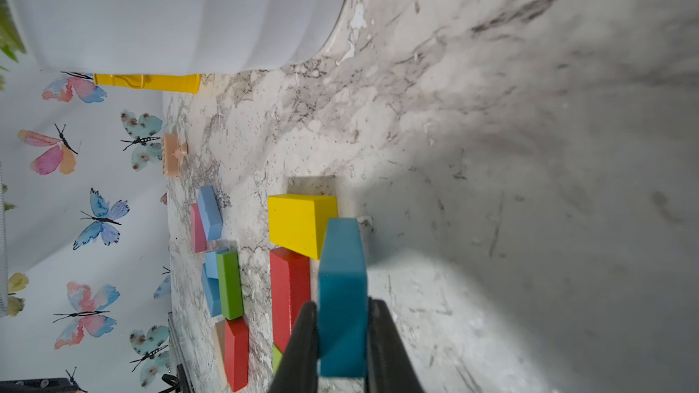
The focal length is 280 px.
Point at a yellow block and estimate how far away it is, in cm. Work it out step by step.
Position in the image: (298, 214)
Edge pixels: (300, 253), (303, 195)
Size in pixels = sqrt((303 - 300)^2 + (253 - 195)^2) = 58 px
True size: about 3.2 cm
Depth = focal length * true size / size in pixels = 280 * 3.2 / 58 = 15.4 cm
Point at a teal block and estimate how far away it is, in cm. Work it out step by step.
Position in the image: (343, 266)
Edge pixels: (319, 297), (367, 298)
Size in pixels = sqrt((367 - 319)^2 + (298 - 297)^2) = 48 px
True size: about 1.5 cm
Depth = focal length * true size / size in pixels = 280 * 1.5 / 48 = 8.8 cm
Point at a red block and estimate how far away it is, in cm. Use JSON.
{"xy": [288, 262], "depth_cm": 17.6}
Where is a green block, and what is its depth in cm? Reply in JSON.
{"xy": [226, 259], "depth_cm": 29.0}
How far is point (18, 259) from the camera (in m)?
0.631
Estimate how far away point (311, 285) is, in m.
0.181
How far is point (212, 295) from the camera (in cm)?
33.5
